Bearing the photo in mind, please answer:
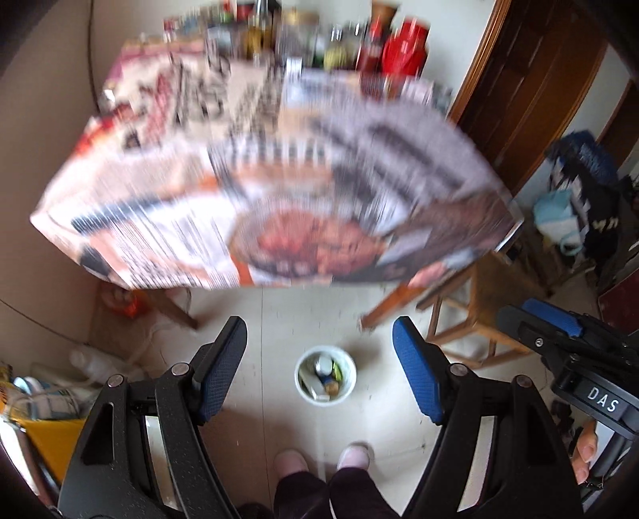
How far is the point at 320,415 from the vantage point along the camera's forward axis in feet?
2.381

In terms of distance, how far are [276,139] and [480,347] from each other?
1.175 metres

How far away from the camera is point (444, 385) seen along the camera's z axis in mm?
63

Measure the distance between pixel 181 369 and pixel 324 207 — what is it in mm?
200

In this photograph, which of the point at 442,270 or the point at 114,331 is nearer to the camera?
the point at 442,270

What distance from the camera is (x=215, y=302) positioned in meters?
0.875

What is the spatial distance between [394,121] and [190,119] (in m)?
0.333

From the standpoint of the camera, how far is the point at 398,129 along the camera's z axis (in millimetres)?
343

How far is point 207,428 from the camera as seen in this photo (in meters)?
0.637

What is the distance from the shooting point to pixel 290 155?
267 mm

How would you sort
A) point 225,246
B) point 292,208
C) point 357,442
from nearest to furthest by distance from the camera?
1. point 292,208
2. point 225,246
3. point 357,442

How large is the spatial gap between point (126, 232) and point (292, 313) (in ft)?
2.383

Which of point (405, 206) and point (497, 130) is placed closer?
point (405, 206)

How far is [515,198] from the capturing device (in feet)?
4.278

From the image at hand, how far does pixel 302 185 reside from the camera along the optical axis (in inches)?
9.60

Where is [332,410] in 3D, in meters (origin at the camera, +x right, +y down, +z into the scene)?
(0.044, 0.537, 0.741)

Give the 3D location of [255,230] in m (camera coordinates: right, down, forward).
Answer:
(-0.070, -0.029, 0.258)
